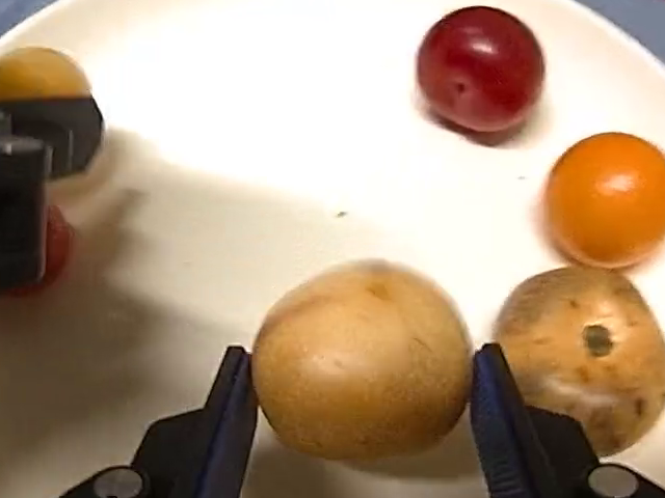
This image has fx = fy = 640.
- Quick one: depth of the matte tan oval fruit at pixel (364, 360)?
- 10.1 cm
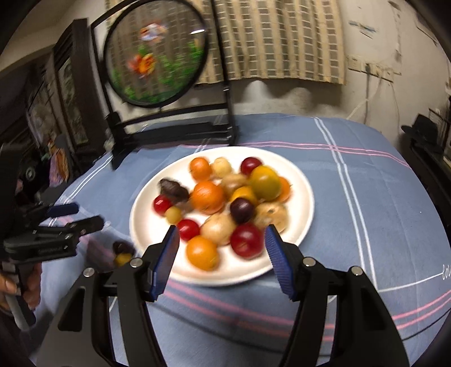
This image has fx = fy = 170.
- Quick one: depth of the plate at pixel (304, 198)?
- 20.9 cm
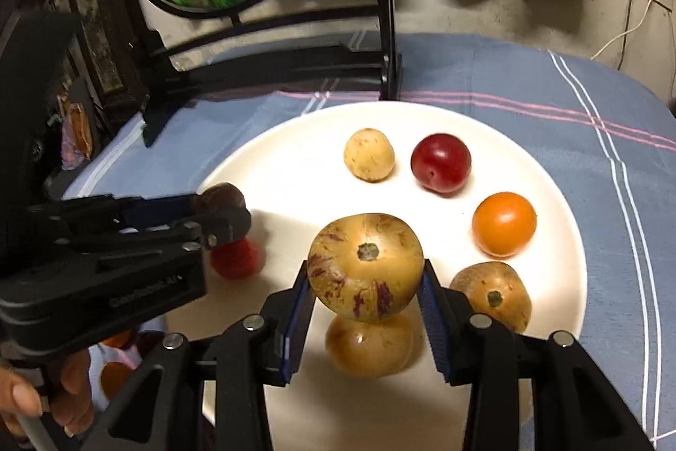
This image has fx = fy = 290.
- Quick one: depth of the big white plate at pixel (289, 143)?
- 22.7 cm
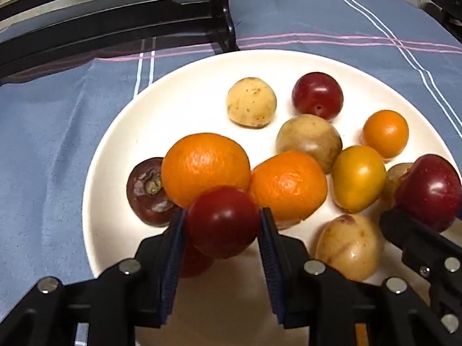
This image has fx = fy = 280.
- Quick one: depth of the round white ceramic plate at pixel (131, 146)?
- 18.4 cm
